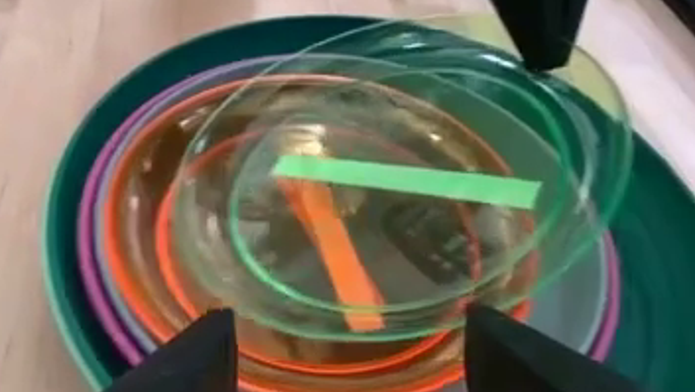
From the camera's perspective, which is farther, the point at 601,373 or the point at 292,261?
the point at 292,261

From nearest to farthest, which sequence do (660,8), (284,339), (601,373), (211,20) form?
1. (601,373)
2. (284,339)
3. (211,20)
4. (660,8)

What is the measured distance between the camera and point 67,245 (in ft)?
0.66

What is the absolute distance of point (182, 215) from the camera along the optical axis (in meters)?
0.22

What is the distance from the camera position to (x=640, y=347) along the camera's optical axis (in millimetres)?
245

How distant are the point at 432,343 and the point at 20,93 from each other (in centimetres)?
23.5

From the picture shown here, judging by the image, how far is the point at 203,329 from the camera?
9.3 centimetres

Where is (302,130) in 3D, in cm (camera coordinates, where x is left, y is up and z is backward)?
(1.8, 2.4, -24.5)

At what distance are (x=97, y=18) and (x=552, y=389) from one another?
14.07 inches

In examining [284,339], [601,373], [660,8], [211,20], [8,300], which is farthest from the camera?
[660,8]

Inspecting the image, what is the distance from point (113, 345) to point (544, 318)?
0.470ft

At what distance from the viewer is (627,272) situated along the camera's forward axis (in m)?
0.27

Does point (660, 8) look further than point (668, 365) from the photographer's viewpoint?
Yes

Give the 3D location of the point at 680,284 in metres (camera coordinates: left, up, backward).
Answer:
(-0.130, -0.035, -0.263)

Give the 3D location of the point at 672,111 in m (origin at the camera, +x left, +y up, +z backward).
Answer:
(-0.201, 0.052, -0.425)

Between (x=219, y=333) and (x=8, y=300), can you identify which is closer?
(x=219, y=333)

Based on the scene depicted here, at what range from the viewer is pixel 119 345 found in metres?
0.18

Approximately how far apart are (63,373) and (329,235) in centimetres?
10.4

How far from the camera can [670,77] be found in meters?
0.46

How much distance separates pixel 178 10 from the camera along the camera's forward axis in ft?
1.28

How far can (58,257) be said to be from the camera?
0.636 ft

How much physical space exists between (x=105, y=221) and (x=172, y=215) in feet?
0.07
